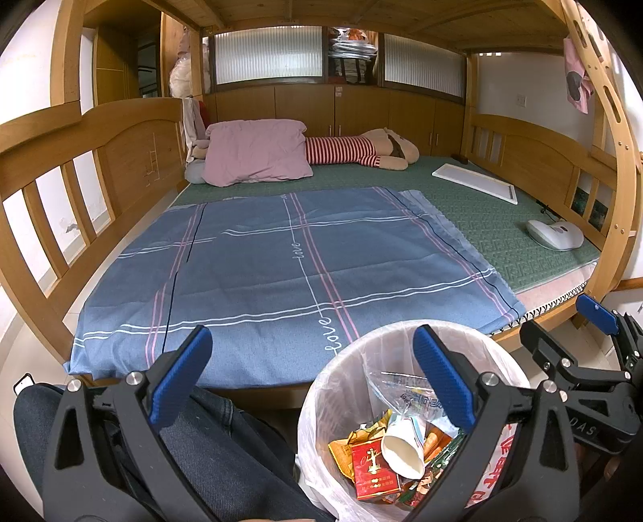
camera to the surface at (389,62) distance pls I'd estimate 124.1 cm.
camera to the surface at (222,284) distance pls I'd estimate 48.7 cm.
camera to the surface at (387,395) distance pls I'd estimate 26.9 cm.
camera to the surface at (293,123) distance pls I'd estimate 117.5 cm.
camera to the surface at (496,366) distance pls I'd estimate 23.1 cm.
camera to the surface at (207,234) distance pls I'd estimate 65.9 cm.
